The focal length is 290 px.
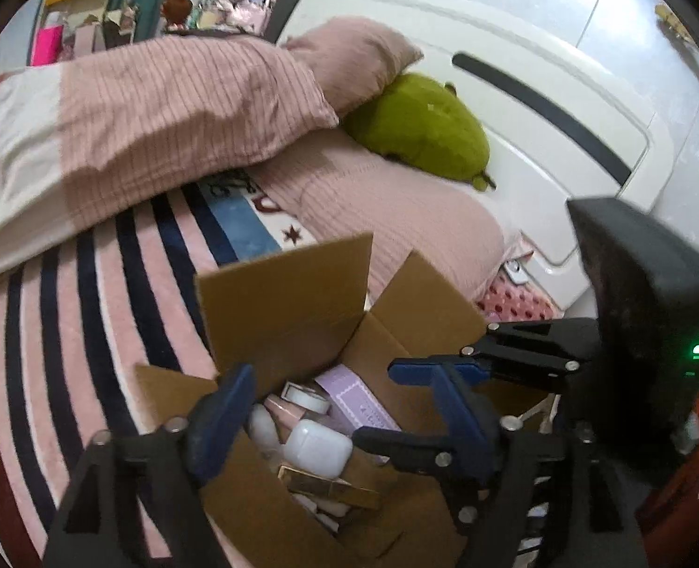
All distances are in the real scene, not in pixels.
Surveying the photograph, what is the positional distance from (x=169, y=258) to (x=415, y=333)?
0.324 meters

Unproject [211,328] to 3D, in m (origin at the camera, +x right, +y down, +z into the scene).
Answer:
(-0.076, 0.025, 0.145)

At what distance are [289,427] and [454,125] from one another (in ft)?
1.949

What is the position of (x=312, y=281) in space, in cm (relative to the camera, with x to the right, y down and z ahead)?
(-2.4, -0.2, 18.7)

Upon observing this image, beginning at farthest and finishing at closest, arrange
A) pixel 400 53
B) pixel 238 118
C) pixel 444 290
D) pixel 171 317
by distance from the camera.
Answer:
pixel 400 53, pixel 238 118, pixel 171 317, pixel 444 290

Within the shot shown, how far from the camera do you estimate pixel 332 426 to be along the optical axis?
0.239 meters

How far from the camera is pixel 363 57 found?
1.324ft

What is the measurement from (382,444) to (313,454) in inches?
4.36

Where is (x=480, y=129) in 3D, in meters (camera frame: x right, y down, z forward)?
(0.294, -0.346, 0.529)

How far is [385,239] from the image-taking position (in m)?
0.395

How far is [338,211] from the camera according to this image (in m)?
0.431

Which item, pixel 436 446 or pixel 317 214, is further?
pixel 317 214

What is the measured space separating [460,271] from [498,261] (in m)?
0.151

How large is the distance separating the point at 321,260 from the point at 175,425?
0.134 metres

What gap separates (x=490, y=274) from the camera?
45.6cm

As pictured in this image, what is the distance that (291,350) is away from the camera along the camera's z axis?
0.697 ft

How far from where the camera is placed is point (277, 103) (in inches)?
14.72

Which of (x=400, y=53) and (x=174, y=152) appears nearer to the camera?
(x=174, y=152)

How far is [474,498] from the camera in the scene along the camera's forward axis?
73 mm

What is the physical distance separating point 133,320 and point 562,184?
813mm

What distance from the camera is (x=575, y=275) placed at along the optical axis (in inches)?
20.41

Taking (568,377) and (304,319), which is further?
(304,319)

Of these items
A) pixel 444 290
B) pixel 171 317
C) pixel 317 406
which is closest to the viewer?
pixel 444 290
